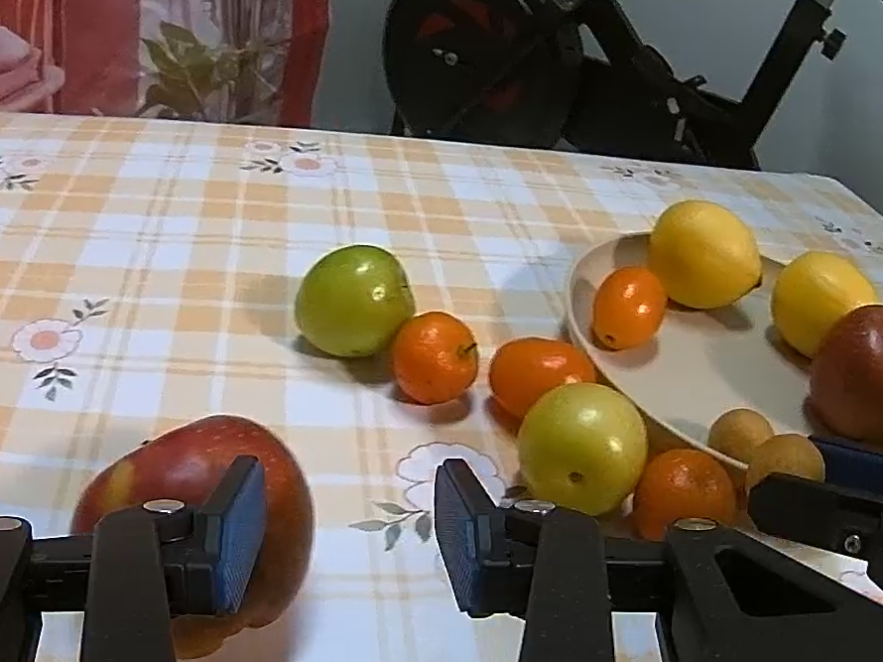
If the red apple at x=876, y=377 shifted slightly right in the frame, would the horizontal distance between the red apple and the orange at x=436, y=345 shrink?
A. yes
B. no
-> B
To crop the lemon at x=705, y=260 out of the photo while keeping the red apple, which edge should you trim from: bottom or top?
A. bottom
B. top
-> B
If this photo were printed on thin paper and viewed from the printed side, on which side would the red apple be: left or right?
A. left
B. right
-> B
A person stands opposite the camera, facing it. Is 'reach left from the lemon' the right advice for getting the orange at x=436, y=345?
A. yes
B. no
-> B
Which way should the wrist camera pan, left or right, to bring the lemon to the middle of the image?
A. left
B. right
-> B
